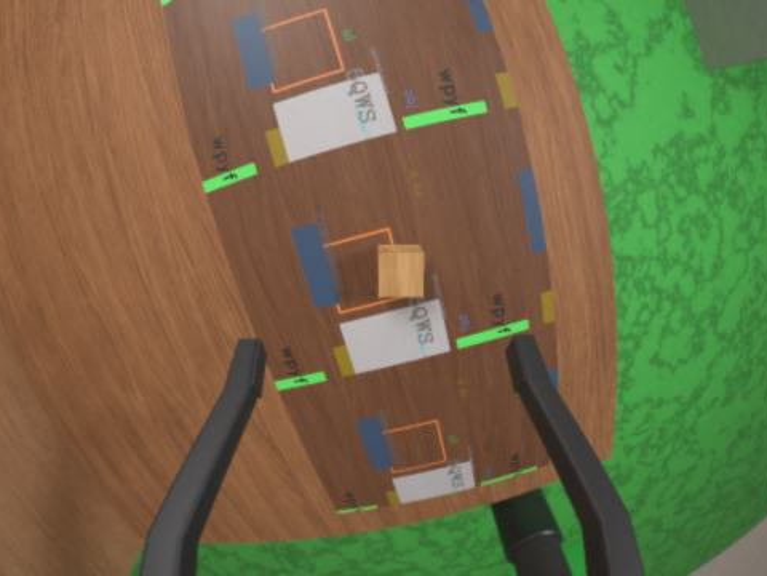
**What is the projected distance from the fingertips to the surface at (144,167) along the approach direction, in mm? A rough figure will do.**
205 mm in the pointing direction.

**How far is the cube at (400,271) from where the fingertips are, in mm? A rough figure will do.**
The fingertips are 150 mm from the cube at (400,271).

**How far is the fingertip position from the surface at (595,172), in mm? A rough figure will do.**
About 279 mm straight-line.

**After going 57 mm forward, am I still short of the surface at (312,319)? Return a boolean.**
true

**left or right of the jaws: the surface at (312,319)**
Left, I think.

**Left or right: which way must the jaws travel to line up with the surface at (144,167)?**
Left, I think.

